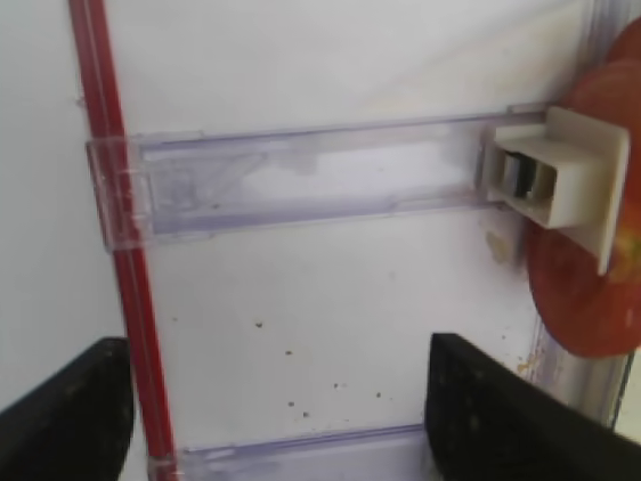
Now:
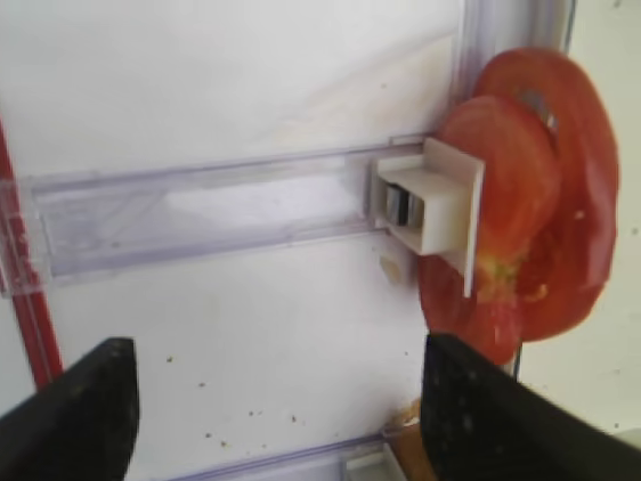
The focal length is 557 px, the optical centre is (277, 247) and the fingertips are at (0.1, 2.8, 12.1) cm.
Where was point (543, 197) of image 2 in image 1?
out of view
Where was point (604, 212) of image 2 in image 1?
out of view
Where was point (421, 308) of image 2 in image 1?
[529, 288]
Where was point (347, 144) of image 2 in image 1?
[460, 112]
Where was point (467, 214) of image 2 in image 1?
[607, 184]
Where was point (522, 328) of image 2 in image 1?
out of view
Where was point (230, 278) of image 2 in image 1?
[327, 246]
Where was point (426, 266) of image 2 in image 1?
[539, 244]
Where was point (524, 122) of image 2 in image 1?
out of view
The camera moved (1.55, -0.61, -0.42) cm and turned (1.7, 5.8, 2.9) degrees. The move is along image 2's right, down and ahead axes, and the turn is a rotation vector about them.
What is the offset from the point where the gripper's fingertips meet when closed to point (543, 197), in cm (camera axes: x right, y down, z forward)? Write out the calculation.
Same point in image 1: out of view, so can't triangulate
Depth by eye: about 15.6 cm
Right of the camera = (x - centre x) * depth / focal length = (543 - 277) * 15.6 / 557 = 7.4 cm
Down from the camera = (y - centre y) * depth / focal length = (197 - 247) * 15.6 / 557 = -1.4 cm
From the fingertips = (right, down, depth) - fingertips = (7.4, -1.4, 15.6) - (0.1, 2.8, 12.1) = (7.3, -4.2, 3.5) cm
Between the fingers? no
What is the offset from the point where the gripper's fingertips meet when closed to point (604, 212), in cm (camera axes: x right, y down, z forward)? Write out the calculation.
Same point in image 1: out of view, so can't triangulate
Depth by eye: about 15.4 cm
Right of the camera = (x - centre x) * depth / focal length = (604 - 277) * 15.4 / 557 = 9.0 cm
Down from the camera = (y - centre y) * depth / focal length = (212 - 247) * 15.4 / 557 = -1.0 cm
From the fingertips = (right, down, depth) - fingertips = (9.0, -1.0, 15.4) - (0.1, 2.8, 12.1) = (8.9, -3.8, 3.3) cm
Between the fingers? no
